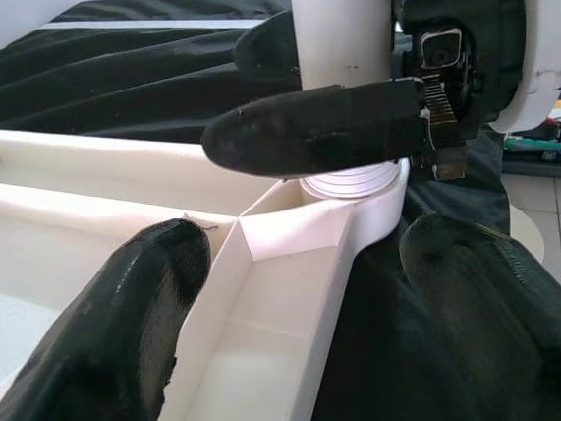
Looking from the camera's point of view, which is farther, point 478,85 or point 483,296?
point 478,85

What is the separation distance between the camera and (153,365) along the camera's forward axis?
0.07 metres

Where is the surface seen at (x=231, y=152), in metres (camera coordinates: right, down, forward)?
(-0.014, -0.017, 0.117)

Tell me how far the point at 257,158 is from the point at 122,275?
58mm

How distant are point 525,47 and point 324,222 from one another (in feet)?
0.38

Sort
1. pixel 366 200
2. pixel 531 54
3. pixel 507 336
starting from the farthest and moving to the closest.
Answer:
pixel 366 200, pixel 531 54, pixel 507 336

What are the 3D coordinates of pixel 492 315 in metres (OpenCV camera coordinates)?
(0.036, 0.018, 0.067)

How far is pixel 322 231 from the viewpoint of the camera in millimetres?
200

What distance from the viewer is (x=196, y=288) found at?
3.61 inches

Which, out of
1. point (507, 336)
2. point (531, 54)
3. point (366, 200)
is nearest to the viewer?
point (507, 336)

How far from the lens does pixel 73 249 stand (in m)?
0.25

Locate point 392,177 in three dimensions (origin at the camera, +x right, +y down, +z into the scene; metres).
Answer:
(0.053, -0.015, 0.191)

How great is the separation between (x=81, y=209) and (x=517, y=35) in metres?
0.24

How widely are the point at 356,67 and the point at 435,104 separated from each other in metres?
0.03

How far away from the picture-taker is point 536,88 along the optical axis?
9.9 cm

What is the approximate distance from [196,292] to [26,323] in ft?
0.59

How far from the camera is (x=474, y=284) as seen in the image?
0.07m

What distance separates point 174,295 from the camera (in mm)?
78

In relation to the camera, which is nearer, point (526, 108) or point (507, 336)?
point (507, 336)

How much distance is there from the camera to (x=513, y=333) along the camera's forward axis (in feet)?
0.21

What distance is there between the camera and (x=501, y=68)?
101mm

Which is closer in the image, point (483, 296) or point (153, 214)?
point (483, 296)
